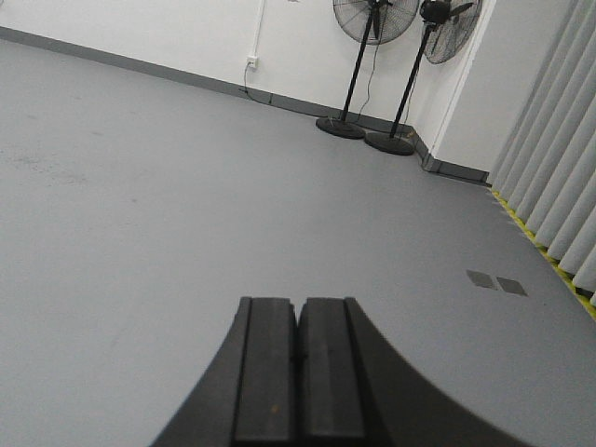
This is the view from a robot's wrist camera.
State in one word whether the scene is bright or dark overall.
Bright
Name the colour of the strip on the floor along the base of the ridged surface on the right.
Yellow
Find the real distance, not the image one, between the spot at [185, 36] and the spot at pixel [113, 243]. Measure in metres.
Approximately 2.39 m.
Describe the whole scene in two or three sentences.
A wide, mostly empty grey floor stretches towards white walls, with two pedestal fans on round black bases standing near the far corner. A pale ridged surface runs along the right side, with two small dark rectangles on the floor near it. Dark gripper fingers stick up from the bottom edge of the view.
